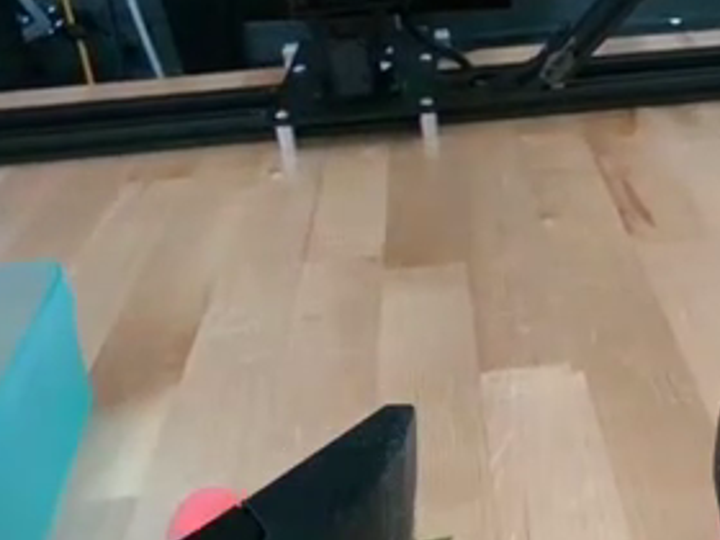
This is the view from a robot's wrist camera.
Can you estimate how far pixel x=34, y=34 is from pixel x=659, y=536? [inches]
About 93.1 inches.
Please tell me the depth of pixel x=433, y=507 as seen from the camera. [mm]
It's roughly 316 millimetres from the lens.
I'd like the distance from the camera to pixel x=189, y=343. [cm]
44.1 centimetres or so.
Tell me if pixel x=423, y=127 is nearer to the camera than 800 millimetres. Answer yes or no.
yes
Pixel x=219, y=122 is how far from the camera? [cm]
The depth is 66.5 centimetres.
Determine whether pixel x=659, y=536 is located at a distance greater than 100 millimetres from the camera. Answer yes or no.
yes
